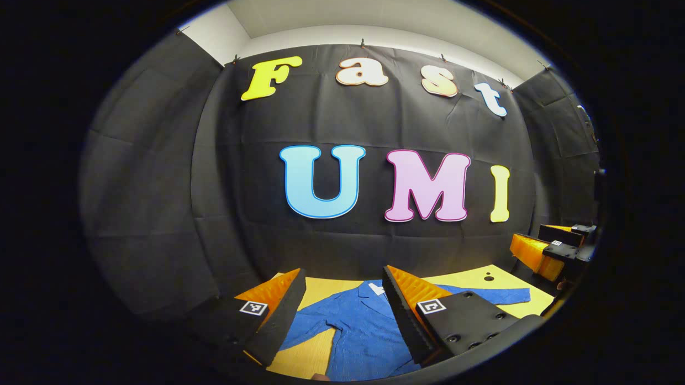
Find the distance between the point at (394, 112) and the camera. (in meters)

0.656 m

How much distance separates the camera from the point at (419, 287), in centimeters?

9.8 cm

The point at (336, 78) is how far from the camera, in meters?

0.663 m

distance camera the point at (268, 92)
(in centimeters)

65.7 cm

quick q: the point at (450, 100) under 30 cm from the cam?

no

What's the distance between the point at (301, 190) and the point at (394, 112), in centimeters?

53.5 cm

